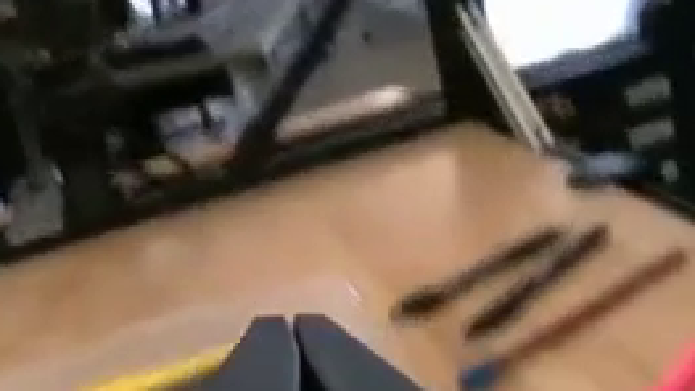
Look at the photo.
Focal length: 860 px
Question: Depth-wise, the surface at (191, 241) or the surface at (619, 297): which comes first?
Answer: surface at (619, 297)

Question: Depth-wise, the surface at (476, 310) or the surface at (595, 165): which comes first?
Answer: surface at (476, 310)

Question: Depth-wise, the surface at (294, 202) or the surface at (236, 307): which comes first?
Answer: surface at (236, 307)

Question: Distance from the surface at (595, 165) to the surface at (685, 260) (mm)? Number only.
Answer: 153

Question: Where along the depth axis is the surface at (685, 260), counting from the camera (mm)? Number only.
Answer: 536

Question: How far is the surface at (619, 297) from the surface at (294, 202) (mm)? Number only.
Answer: 313

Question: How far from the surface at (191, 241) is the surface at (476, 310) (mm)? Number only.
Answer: 278

